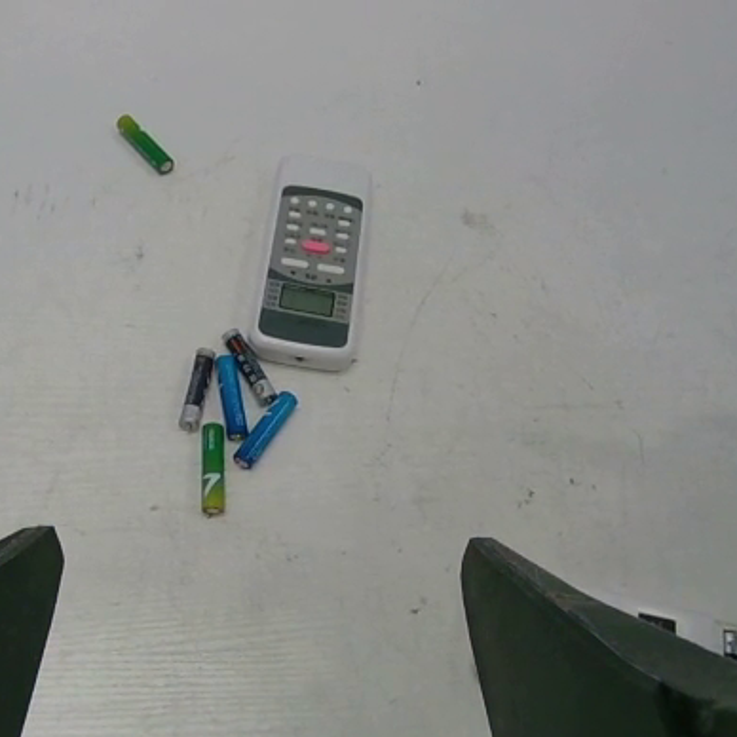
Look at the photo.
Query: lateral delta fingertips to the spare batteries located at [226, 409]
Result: My estimate is 0.024 metres left.
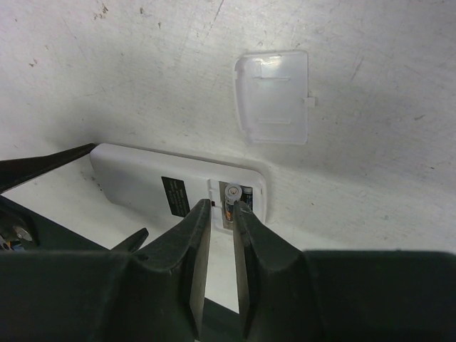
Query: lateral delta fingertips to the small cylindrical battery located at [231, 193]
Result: My estimate is 0.006 metres right.
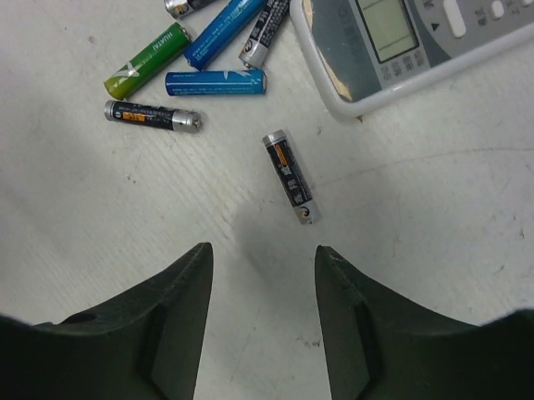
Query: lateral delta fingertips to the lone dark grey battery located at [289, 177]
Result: My estimate is 0.011 metres right.
